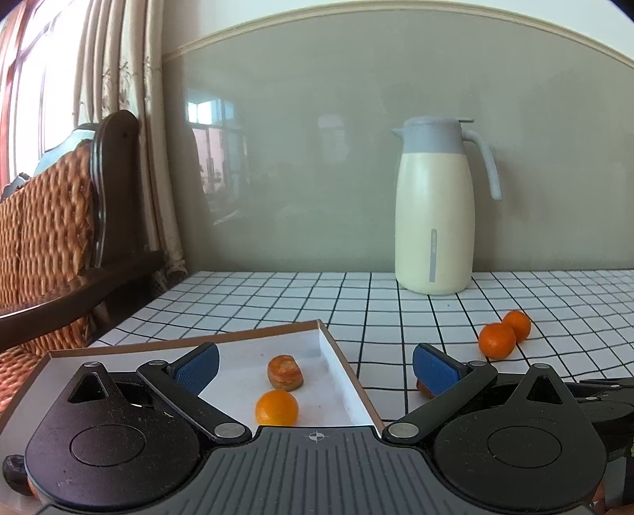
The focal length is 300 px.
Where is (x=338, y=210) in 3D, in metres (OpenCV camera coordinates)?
(0.042, -0.121, 0.561)

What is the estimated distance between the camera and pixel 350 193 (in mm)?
545

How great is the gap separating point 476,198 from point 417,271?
21.6cm

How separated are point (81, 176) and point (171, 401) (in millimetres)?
654

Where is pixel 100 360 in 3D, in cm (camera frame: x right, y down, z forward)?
(-23.7, 9.5, 25.0)

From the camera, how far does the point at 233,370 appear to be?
28.2 centimetres

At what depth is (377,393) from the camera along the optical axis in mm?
250

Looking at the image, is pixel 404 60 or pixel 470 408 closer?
pixel 470 408

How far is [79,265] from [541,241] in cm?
94.8

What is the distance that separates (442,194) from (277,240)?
344 millimetres

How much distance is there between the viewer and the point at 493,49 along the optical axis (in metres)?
0.379

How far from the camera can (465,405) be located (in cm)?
6.8

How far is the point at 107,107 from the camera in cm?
49.8

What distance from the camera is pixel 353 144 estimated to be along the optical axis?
514 millimetres

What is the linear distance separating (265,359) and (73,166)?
0.620 meters

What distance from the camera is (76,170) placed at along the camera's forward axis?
461mm

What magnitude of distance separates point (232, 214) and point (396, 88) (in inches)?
16.67

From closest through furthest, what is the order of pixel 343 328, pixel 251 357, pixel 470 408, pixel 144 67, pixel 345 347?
pixel 470 408 < pixel 251 357 < pixel 345 347 < pixel 343 328 < pixel 144 67

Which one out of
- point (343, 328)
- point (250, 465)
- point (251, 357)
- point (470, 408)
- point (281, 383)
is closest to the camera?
point (250, 465)

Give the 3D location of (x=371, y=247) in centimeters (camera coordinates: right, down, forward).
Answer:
(10.6, -5.2, 56.7)

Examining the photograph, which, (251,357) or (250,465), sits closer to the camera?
(250,465)

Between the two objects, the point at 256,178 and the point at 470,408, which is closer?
the point at 470,408

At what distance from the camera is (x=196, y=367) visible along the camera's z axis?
10.7cm
